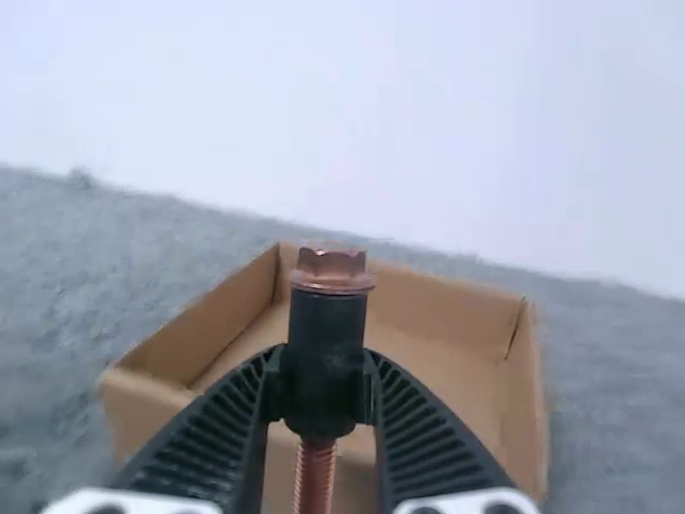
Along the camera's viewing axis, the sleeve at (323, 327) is 12 cm out.
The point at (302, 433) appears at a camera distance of 12 cm.
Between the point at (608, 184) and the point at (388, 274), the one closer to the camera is the point at (388, 274).
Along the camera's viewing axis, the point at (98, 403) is 23 cm out.
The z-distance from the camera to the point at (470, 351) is 32 cm.
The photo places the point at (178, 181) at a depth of 56 cm.
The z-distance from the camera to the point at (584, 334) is 37 cm.
